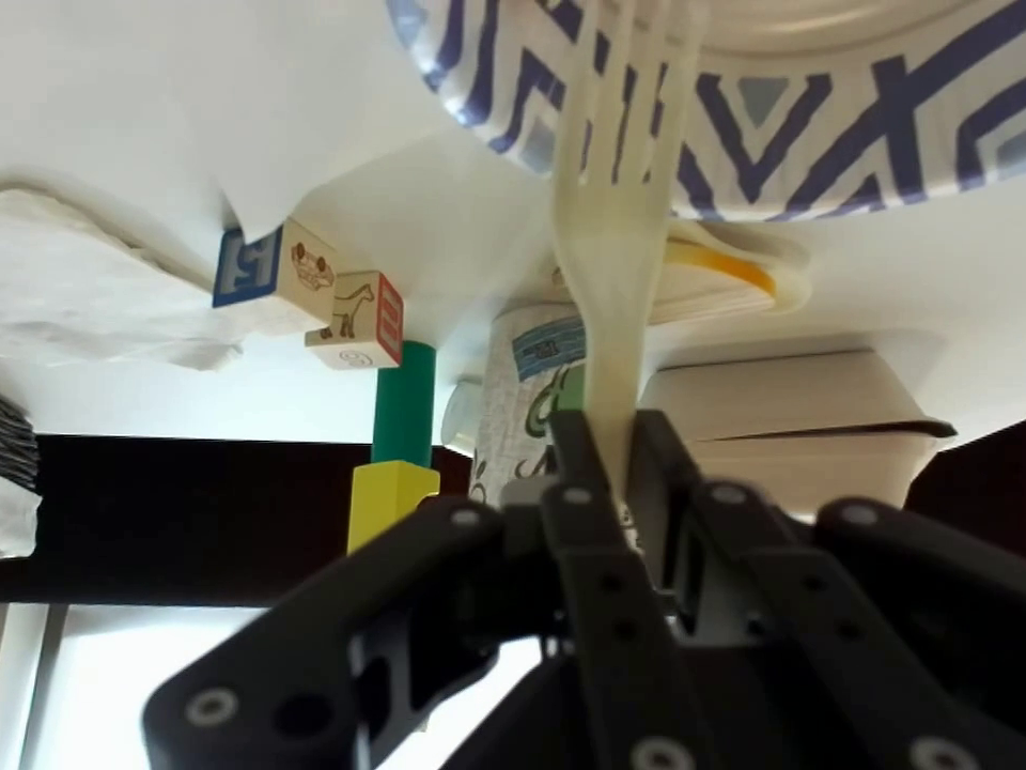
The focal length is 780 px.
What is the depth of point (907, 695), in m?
0.075
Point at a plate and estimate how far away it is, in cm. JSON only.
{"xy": [877, 105], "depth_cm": 17.7}
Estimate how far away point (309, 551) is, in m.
1.095
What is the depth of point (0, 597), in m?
1.113
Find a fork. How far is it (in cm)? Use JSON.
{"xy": [611, 204], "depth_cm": 16.8}
